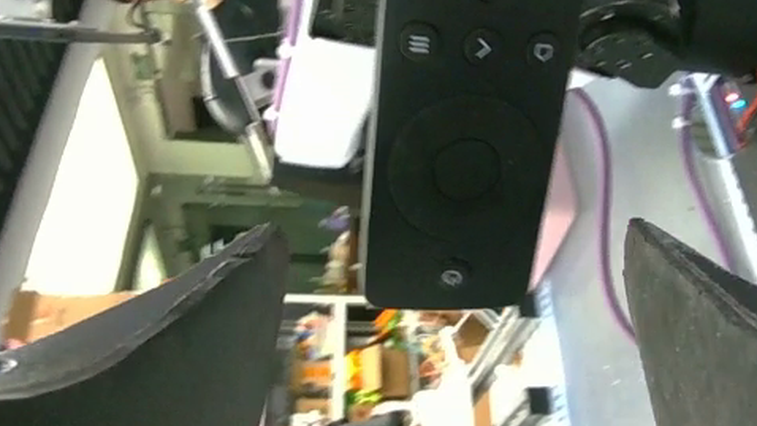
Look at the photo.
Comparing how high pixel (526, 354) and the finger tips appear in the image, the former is lower.
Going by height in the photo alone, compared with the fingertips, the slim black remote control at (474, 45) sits higher.
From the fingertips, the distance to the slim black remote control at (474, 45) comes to 4 centimeters.
